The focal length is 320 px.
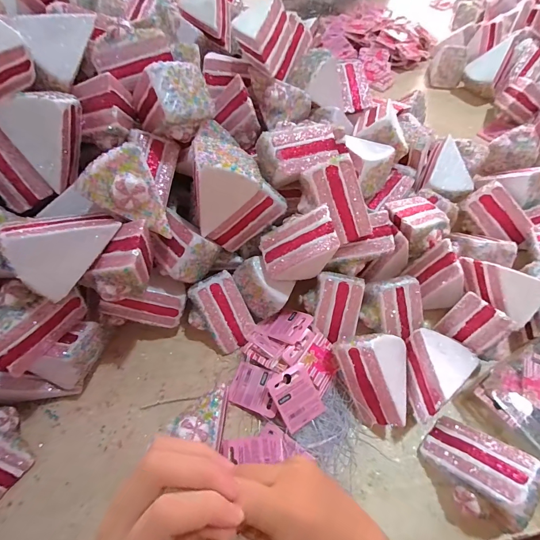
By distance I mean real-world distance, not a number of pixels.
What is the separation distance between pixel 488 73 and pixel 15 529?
0.92 metres

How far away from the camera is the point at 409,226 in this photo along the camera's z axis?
35.7 cm

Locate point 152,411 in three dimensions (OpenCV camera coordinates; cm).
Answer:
(-12.8, 15.5, 35.2)

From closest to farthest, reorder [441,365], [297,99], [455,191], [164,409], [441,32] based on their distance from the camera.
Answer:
[441,365] → [164,409] → [297,99] → [455,191] → [441,32]

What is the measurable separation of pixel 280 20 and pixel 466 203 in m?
0.32

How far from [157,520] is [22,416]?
0.29 meters

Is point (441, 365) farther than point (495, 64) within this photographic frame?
No

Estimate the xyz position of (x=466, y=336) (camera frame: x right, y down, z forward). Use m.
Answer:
(0.202, 0.068, 0.333)

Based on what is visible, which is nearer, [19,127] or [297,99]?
[19,127]

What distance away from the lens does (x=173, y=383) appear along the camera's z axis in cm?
36.8

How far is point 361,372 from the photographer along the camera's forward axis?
317 mm

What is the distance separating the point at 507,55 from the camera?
1.914 ft

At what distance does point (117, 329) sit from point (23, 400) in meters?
0.12

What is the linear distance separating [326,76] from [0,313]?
443mm

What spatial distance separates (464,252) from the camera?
1.298 feet

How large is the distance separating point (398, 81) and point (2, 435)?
82.9 centimetres

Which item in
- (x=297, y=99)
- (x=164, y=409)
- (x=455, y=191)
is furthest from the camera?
(x=455, y=191)

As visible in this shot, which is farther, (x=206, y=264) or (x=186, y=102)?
(x=206, y=264)

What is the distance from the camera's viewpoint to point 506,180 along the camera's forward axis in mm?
445

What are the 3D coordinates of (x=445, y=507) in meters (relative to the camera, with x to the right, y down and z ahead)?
(0.163, 0.220, 0.297)

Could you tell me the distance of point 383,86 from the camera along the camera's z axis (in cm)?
65.5

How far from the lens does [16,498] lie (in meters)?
0.32

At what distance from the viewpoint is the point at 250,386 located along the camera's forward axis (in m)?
0.35
